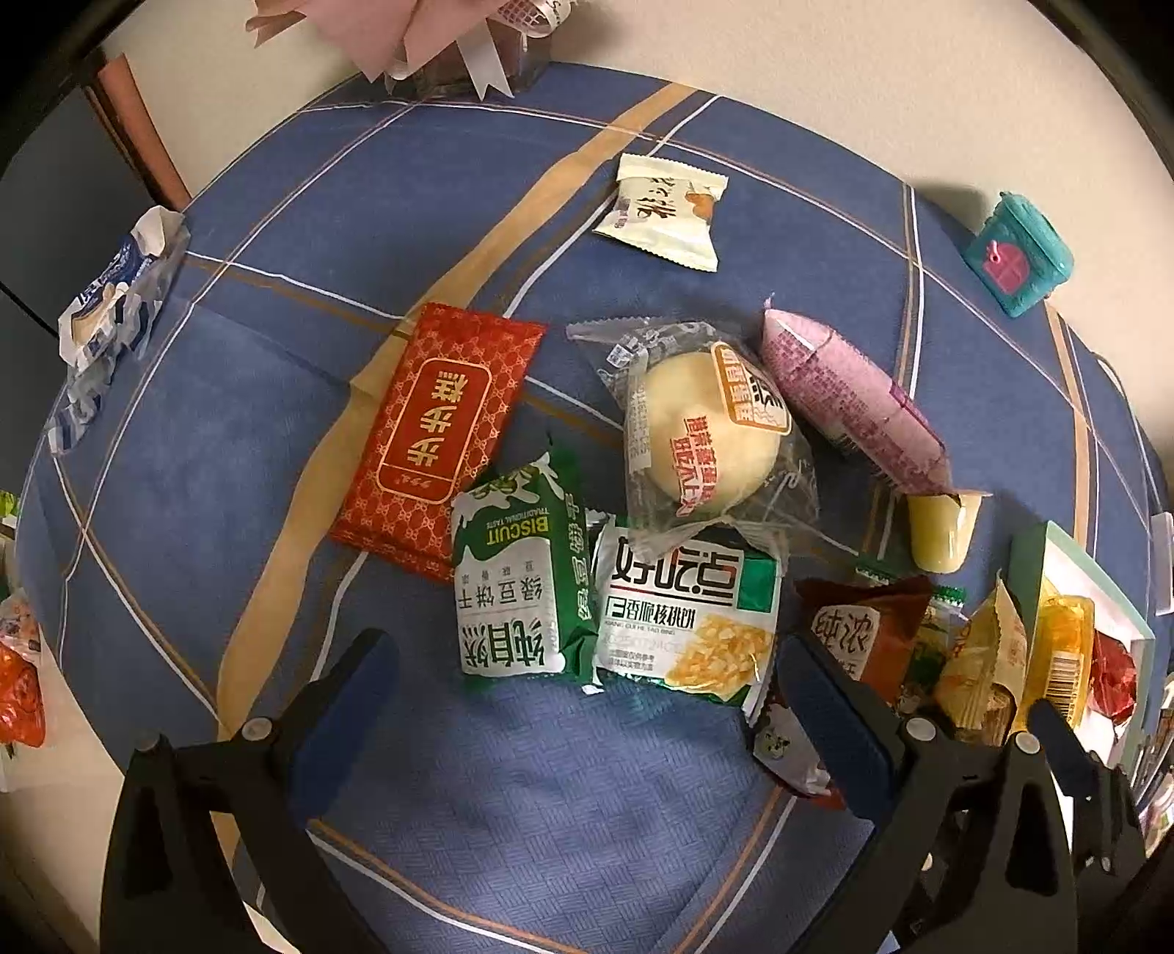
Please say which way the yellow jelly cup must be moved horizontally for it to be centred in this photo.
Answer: Left
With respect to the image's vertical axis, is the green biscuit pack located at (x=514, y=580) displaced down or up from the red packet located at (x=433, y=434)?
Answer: Down
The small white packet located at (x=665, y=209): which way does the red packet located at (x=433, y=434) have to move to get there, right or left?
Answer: Right
